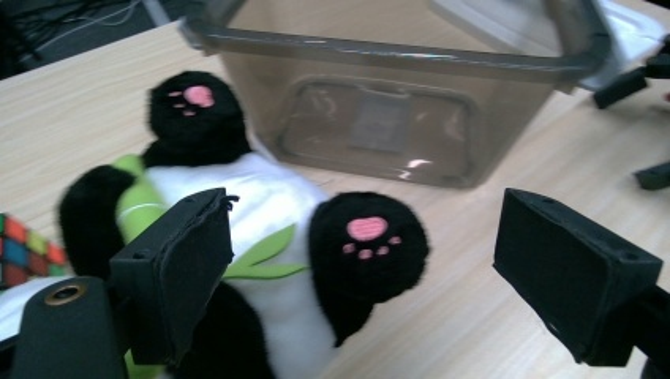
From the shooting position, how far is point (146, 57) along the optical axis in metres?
0.405

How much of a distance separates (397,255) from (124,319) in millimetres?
94

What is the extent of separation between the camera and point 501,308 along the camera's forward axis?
0.226 meters

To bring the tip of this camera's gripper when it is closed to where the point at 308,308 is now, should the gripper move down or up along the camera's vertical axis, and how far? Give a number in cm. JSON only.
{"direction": "down", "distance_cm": 4.2}

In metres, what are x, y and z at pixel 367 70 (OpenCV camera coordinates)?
(0.019, -0.069, 0.197)

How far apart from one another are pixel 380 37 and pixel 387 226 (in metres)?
0.343

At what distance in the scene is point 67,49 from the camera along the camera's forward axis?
155.4 cm

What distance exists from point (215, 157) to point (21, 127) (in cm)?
31.3

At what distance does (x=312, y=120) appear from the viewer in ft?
0.815

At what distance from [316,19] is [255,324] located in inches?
13.31

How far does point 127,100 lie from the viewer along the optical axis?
0.361m

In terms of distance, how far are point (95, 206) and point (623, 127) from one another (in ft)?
1.355

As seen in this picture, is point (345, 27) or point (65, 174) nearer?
point (65, 174)

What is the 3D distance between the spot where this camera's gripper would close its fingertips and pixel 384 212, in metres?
0.027

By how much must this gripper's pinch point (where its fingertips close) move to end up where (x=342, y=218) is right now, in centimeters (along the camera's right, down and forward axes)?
(-0.7, 0.4, 2.5)

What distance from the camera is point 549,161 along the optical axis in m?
0.296

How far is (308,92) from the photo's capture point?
224mm

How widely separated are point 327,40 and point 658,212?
0.284m

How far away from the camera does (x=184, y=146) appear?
159mm

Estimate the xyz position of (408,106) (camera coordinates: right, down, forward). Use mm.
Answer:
(46, -53, 217)

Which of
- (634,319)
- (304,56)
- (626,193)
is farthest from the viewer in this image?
(626,193)

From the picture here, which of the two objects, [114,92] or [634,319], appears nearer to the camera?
[634,319]

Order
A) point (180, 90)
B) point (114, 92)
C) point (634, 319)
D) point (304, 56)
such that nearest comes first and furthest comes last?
point (634, 319) → point (180, 90) → point (304, 56) → point (114, 92)

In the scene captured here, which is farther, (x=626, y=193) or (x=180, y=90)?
(x=626, y=193)

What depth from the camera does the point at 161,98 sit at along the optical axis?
161 mm

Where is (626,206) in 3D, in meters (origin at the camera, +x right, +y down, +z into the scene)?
(0.230, 0.013, 0.268)

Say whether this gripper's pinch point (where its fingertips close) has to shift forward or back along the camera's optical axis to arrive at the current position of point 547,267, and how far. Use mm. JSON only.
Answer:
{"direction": "back", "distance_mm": 37}
